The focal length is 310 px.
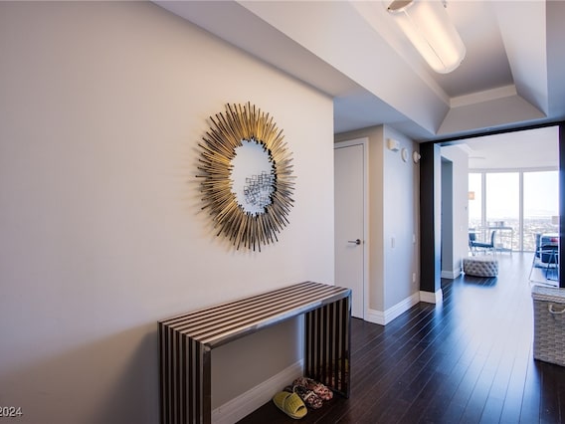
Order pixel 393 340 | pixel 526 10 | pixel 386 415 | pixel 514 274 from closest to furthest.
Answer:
pixel 526 10 < pixel 386 415 < pixel 393 340 < pixel 514 274

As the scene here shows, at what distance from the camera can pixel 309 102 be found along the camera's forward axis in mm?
2440

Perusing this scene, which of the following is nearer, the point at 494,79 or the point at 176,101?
the point at 176,101

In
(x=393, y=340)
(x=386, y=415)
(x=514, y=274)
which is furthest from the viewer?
(x=514, y=274)

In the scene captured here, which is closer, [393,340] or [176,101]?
[176,101]

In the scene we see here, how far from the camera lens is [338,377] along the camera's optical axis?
223 cm

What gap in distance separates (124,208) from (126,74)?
0.62m

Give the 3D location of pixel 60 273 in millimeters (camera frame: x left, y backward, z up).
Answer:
(896, -1264, -247)

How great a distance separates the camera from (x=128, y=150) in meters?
1.46

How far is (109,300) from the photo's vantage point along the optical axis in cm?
140

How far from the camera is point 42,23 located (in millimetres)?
1219

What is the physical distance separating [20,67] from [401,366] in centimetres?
306

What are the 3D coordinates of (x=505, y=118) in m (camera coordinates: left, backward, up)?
(-2.44, -3.38, 1.01)

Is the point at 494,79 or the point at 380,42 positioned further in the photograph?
the point at 494,79

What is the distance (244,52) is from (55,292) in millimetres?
1635

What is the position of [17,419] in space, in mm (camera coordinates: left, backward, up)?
(994, -1177, -778)

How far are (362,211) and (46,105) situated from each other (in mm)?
3128

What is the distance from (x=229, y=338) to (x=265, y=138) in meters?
1.25

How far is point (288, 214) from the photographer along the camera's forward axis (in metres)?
2.27

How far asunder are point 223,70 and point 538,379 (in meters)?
3.21

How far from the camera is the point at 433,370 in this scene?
2.53 meters

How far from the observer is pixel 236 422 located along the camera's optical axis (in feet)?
6.35

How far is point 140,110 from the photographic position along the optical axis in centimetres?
150
